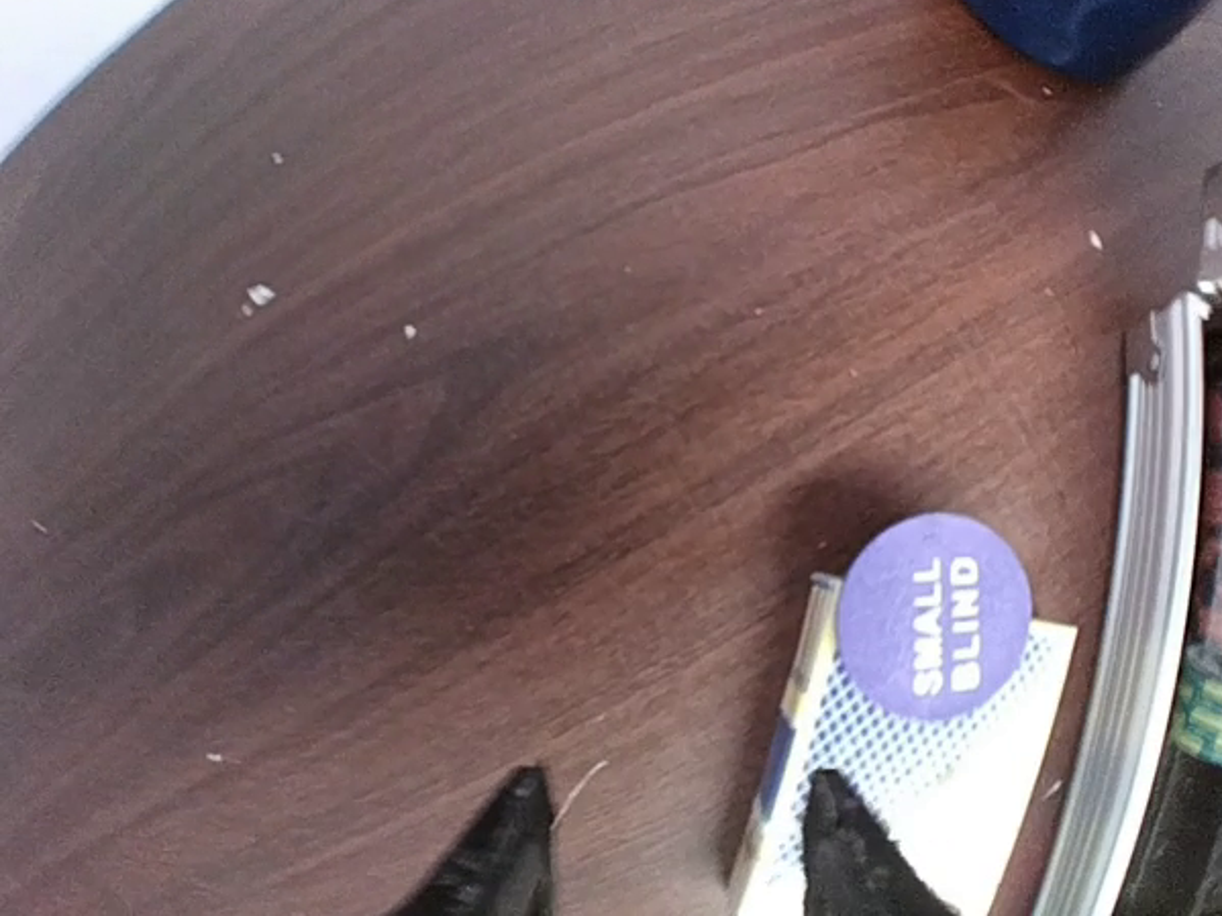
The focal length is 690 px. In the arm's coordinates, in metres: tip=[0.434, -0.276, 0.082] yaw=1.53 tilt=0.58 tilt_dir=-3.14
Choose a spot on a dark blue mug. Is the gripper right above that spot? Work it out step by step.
Dark blue mug: pixel (1086, 7)
Where the gripper would land: (685, 705)
Gap right in the picture ≈ 0.115 m
Gap up in the picture ≈ 0.184 m
Picture right, in the arm's axes = (cos(yaw), sin(yaw)) = (cos(1.53), sin(1.53)) = (0.041, 0.999)
Picture up, in the arm's axes = (-sin(yaw), cos(yaw)) = (-0.999, 0.041)
Move = gap right × picture right + gap up × picture up = 0.115 × (0.041, 0.999) + 0.184 × (-0.999, 0.041) = (-0.179, 0.122) m
New position = tip + move = (0.434, -0.276) + (-0.179, 0.122) = (0.255, -0.154) m
Length of the move = √((-0.179)² + 0.122²) = 0.217 m
Lined up (within 0.02 m)? 0.217 ≥ 0.02, so no
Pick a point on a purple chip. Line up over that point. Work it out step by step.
Purple chip: pixel (935, 604)
Where the gripper would land: (685, 705)
Gap right in the picture ≈ 0.054 m
Gap up in the picture ≈ 0.025 m
Picture right, in the arm's axes = (cos(yaw), sin(yaw)) = (cos(1.53), sin(1.53)) = (0.041, 0.999)
Picture up, in the arm's axes = (-sin(yaw), cos(yaw)) = (-0.999, 0.041)
Move = gap right × picture right + gap up × picture up = 0.054 × (0.041, 0.999) + 0.025 × (-0.999, 0.041) = (-0.023, 0.055) m
New position = tip + move = (0.434, -0.276) + (-0.023, 0.055) = (0.411, -0.221) m
Length of the move = √((-0.023)² + 0.055²) = 0.060 m
Lined up before the move (within 0.02 m)? 0.060 ≥ 0.02, so no
